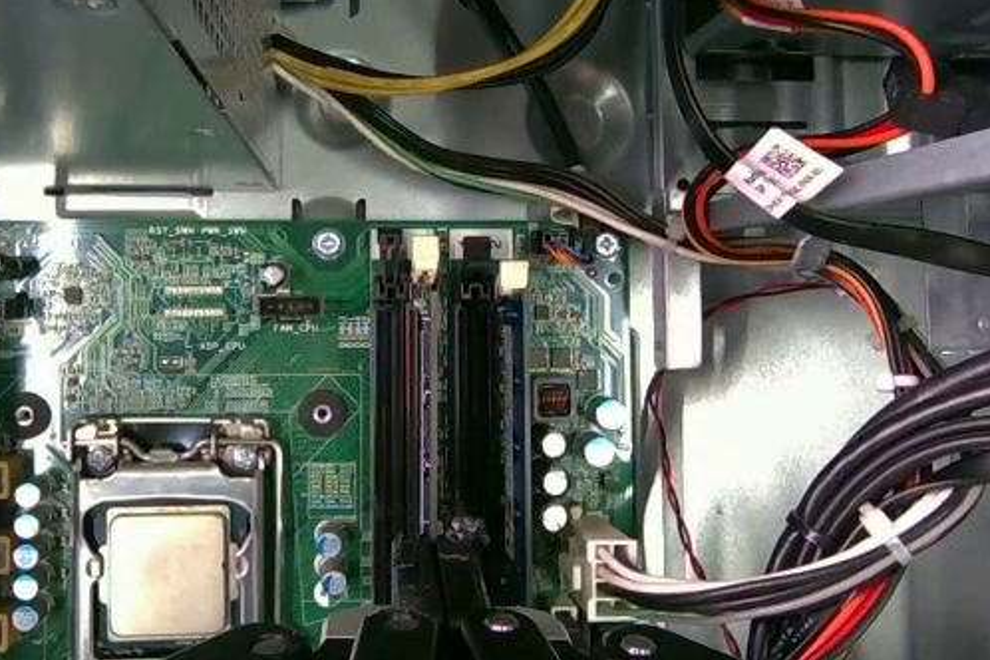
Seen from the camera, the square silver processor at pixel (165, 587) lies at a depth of 0.192 metres.
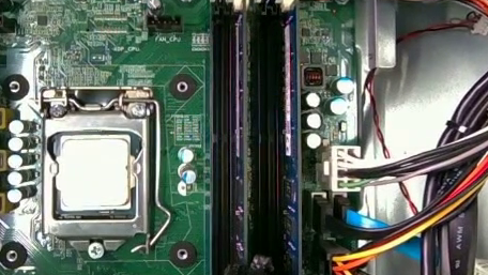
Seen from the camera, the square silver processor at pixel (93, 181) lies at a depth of 0.184 metres.
